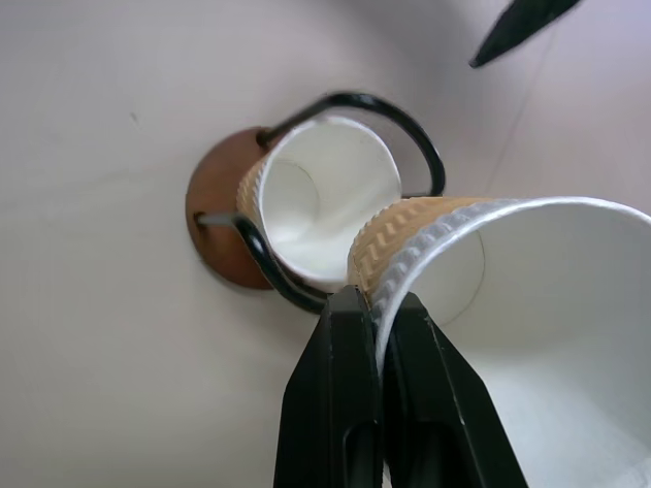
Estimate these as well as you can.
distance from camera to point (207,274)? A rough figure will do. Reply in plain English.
In camera coordinates, point (207,274) has a depth of 28 centimetres.
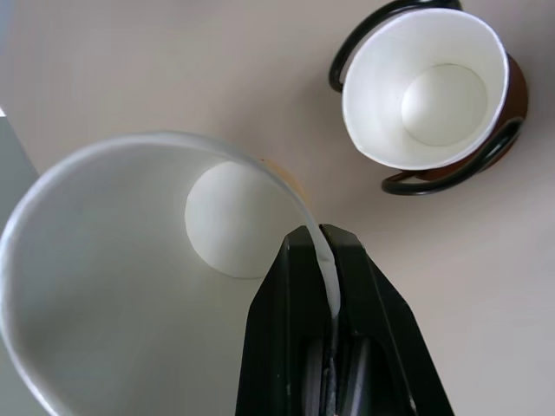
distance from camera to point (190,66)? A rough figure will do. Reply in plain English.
In camera coordinates, point (190,66) has a depth of 38 centimetres.
